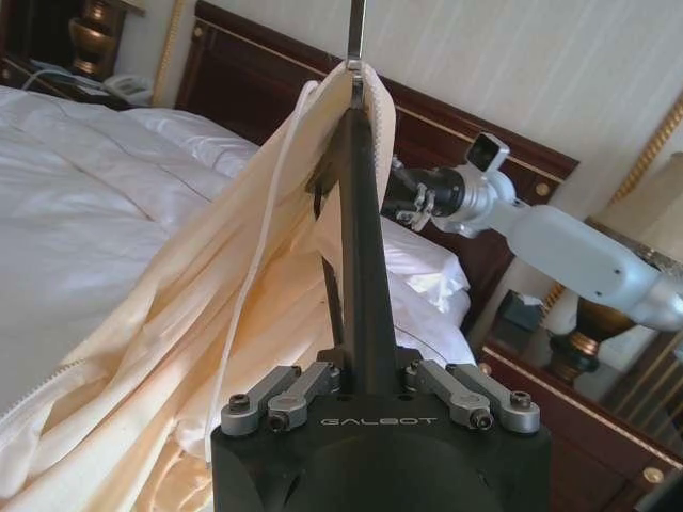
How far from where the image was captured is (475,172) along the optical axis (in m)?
0.57

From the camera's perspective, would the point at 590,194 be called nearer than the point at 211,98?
Yes

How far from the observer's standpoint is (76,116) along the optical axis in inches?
54.91

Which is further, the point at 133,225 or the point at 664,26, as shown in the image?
the point at 664,26

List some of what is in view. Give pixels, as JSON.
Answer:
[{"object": "hanger bar", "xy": [355, 32]}, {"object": "garment", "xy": [192, 332]}]

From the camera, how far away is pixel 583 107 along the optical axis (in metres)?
1.55

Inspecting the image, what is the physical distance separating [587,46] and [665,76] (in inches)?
10.88

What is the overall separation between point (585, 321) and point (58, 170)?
5.207 feet

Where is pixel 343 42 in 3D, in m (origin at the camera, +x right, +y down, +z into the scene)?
(0.000, -1.010, 1.920)

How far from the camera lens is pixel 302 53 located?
6.322 feet

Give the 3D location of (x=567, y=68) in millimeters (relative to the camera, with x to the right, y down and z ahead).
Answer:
(836, -720, 1553)

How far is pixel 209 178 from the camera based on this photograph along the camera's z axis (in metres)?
1.31

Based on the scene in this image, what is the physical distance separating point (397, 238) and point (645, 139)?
3.085 feet

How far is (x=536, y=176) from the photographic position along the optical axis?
5.250 feet

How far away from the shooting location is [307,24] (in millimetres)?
1943

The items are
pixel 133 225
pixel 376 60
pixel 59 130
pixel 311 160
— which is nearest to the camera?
pixel 311 160

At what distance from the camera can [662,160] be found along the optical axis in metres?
1.44

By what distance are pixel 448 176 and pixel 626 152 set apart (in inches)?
52.57
